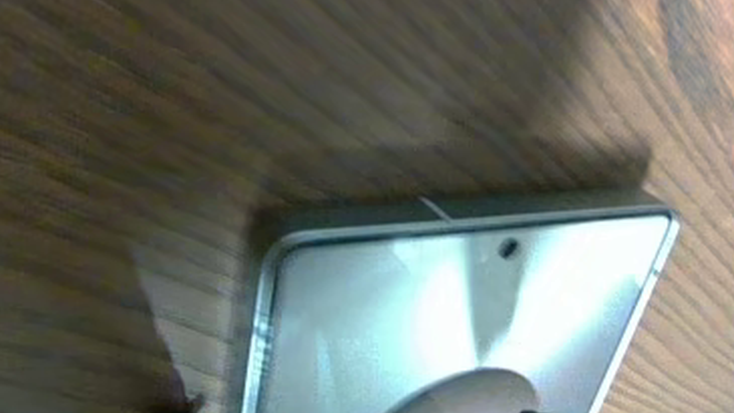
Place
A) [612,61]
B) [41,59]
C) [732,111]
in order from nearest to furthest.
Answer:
[41,59] < [612,61] < [732,111]

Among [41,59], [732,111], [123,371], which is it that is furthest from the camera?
[732,111]

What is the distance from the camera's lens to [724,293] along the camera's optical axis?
17.2 centimetres

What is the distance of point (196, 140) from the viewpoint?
79 millimetres

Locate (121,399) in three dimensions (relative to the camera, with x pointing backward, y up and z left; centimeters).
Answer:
(-9.1, -2.7, 3.5)

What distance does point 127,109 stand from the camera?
0.240 ft

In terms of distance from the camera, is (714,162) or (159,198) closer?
(159,198)

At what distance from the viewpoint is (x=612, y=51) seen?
0.109 metres

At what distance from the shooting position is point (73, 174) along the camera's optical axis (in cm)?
7.3

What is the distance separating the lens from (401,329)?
98 mm

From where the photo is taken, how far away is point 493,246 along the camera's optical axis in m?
0.098

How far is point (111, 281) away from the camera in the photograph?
0.268ft

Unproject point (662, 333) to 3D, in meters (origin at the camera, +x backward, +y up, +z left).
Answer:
(-0.163, -0.032, -0.074)

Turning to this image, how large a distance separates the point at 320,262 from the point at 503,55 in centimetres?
4.1

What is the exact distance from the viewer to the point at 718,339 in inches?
7.20

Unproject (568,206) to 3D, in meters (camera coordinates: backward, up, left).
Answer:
(-0.111, 0.000, -0.034)

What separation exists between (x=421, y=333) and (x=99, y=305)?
4.7cm

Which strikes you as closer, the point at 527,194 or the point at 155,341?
the point at 155,341

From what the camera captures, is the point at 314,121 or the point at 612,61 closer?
the point at 314,121

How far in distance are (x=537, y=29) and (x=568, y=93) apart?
0.014m

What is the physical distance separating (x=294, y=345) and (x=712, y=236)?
11.1 cm

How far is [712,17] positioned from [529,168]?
44 mm
